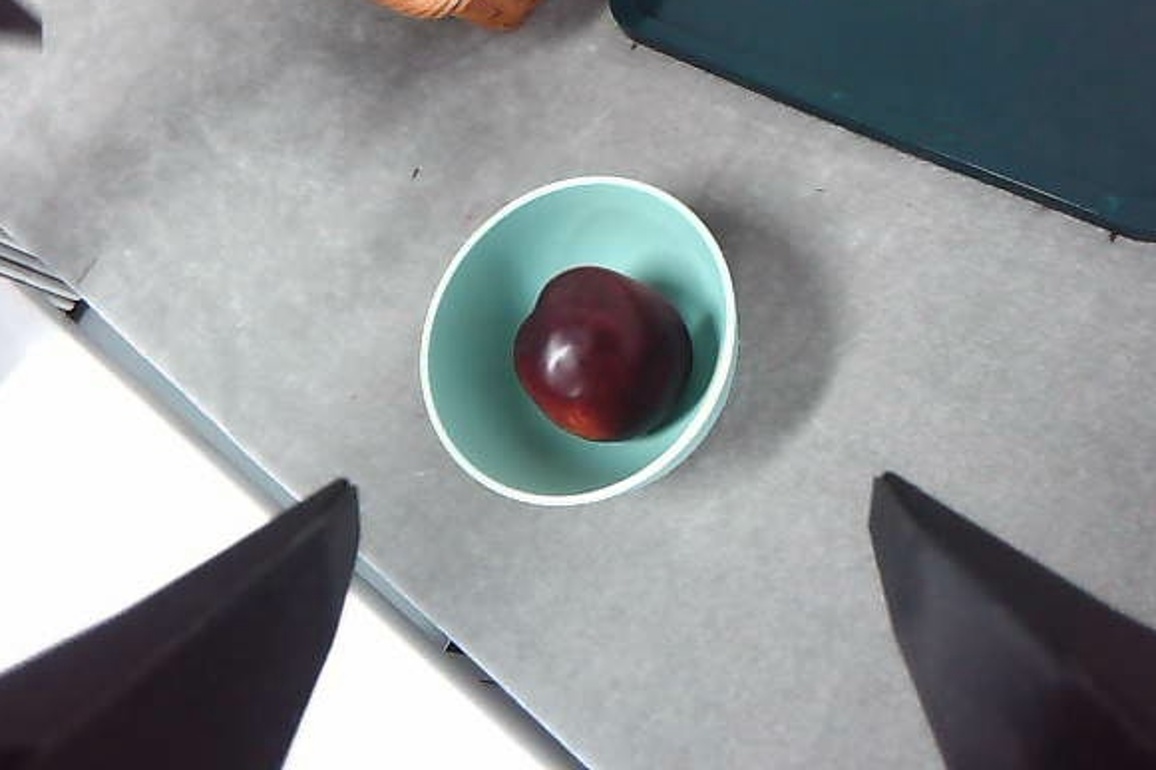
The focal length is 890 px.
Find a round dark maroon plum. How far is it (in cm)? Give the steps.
Location: (599, 355)
Edges: (525, 321), (680, 391)
Apparent size = sqrt((680 - 525)**2 + (391 - 321)**2) = 170 px
True size ~ 6.2 cm
Distance = focal length * true size / apparent size = 890 * 6.2 / 170 = 32.5 cm
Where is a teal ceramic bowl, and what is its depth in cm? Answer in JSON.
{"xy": [484, 414], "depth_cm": 33.5}
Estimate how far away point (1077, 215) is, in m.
0.317
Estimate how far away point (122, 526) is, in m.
0.431
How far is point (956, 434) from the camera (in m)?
0.309
